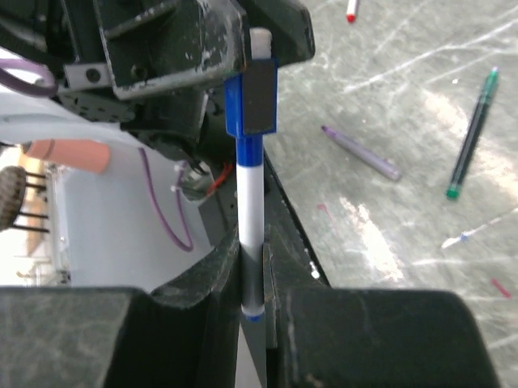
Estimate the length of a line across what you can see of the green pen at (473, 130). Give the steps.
Real size ≈ 12.2 cm
Edges: (450, 199), (496, 67)
Size in pixels = √((496 − 450)² + (199 − 67)²) = 140 px
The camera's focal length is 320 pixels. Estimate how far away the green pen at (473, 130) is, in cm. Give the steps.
Distance from the camera = focal length × real size ÷ size in pixels = 320 × 12.2 ÷ 140 = 27.9 cm
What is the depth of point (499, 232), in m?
0.254
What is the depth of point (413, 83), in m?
0.319
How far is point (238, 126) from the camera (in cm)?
9.4
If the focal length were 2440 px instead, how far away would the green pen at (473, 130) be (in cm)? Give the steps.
Distance from the camera = focal length × real size ÷ size in pixels = 2440 × 12.2 ÷ 140 = 212.6 cm
